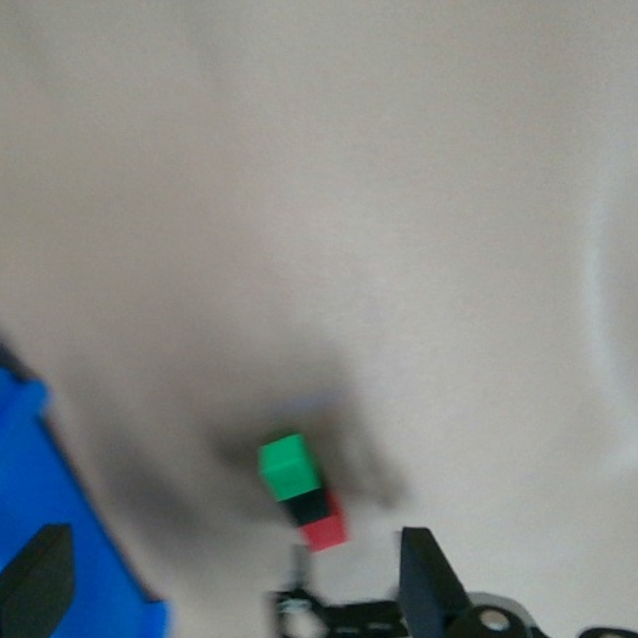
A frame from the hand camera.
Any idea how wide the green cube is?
3.4 centimeters
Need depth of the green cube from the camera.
37.9 centimeters
